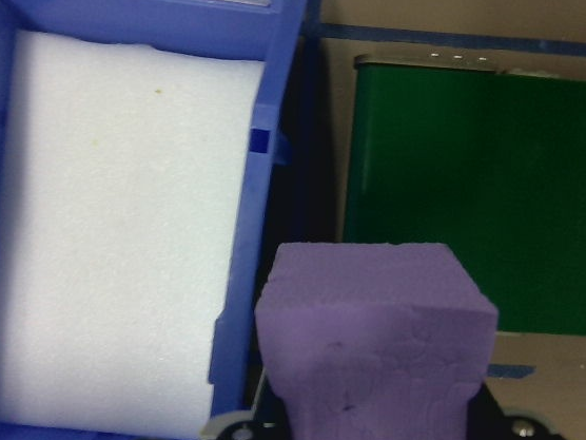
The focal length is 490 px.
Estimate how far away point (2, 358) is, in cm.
32.8
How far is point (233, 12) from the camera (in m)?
0.29
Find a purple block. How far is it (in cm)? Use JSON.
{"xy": [375, 332], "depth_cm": 14.6}
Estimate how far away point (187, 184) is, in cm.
32.2
